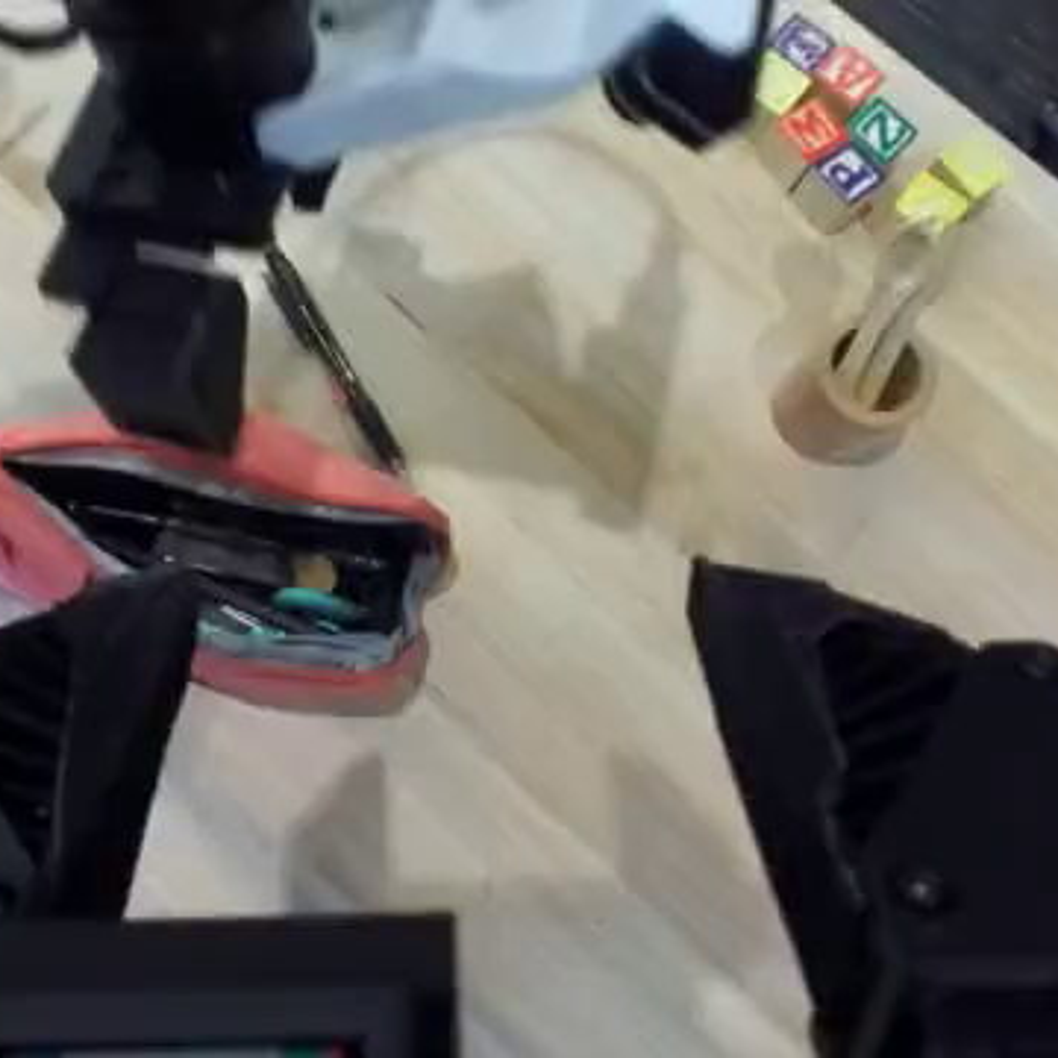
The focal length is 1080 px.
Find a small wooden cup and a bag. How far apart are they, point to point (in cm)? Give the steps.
Small wooden cup: pixel (841, 430), depth ≈ 50.8 cm
Bag: pixel (83, 501), depth ≈ 45.6 cm
Difference across the image ≈ 34.3 cm
Depth difference = 50.8 - 45.6 = 5.2 cm
Distance = sqrt(difference across the image^2 + depth difference^2) = sqrt(34.3^2 + 5.2^2) = 34.7 cm
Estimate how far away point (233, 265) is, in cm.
55.2
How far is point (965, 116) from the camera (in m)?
0.60
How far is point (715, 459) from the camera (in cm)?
54.5
